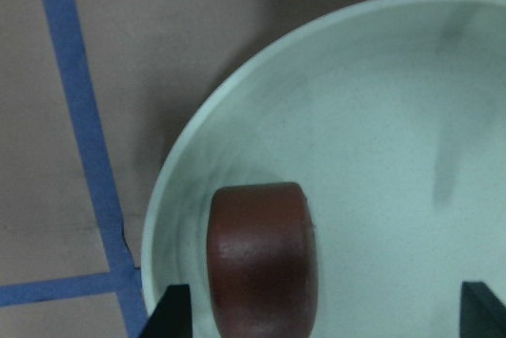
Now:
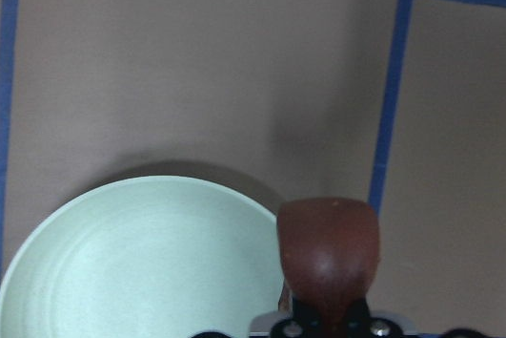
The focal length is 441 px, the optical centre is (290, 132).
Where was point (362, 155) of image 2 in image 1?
out of view
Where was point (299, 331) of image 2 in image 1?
moved
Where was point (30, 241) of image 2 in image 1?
[169, 163]
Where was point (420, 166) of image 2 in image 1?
out of view
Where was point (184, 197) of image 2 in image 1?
[410, 39]
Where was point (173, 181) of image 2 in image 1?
[410, 5]
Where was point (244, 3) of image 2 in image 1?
out of view
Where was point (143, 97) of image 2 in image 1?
out of view
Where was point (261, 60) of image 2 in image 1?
out of view
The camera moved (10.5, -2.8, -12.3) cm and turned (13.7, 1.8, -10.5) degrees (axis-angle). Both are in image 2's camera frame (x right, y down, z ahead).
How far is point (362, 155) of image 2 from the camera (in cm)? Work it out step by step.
Match in image 1: out of view, so can't triangulate
Depth by eye ~ 29.6 cm
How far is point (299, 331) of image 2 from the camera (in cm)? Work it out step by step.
Match in image 1: it moved, so can't triangulate
Depth by eye ~ 11.3 cm
